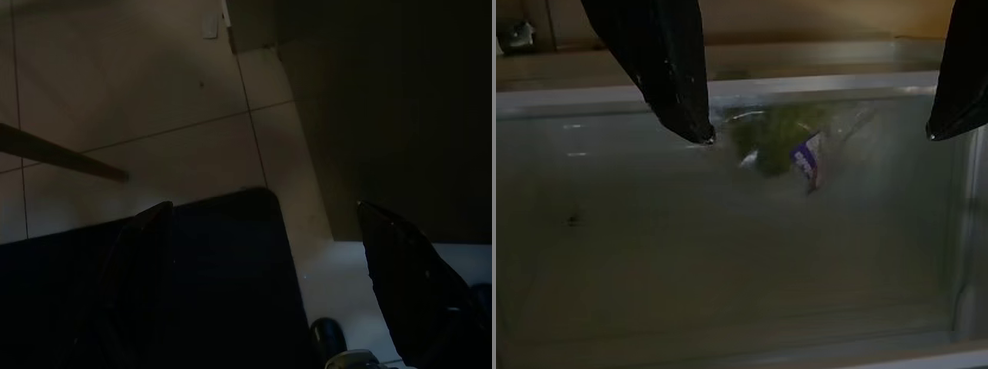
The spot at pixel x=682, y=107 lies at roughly 91 mm from the camera.
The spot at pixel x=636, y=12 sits 71 mm from the camera.
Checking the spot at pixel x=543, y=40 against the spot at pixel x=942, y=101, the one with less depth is the spot at pixel x=942, y=101.
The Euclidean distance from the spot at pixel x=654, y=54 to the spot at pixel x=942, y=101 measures 61 mm.
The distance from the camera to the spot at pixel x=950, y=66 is 93 mm.
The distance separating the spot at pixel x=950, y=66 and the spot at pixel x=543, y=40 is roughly 620 mm.
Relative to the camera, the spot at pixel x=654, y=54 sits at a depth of 78 mm.
